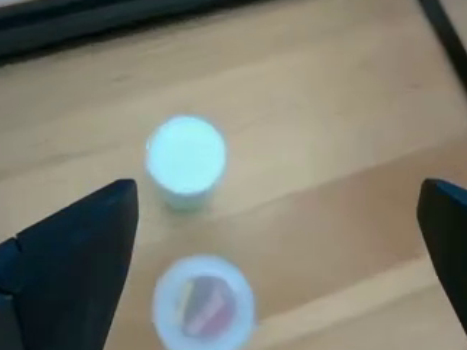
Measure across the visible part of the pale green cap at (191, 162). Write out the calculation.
Actual span ≈ 2.6 cm
Edges: (146, 162), (226, 162)
Span in the image = 226 − 146 = 80 px
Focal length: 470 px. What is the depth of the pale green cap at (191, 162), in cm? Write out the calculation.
Distance from the camera = focal length × actual span / span in the image = 470 × 2.6 / 80 = 15.3 cm
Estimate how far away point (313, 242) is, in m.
0.215
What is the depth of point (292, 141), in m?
0.228
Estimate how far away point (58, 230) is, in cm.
7.8
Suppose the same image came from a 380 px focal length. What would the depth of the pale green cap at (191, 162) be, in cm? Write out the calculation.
Distance from the camera = focal length × actual span / span in the image = 380 × 2.6 / 80 = 12.3 cm
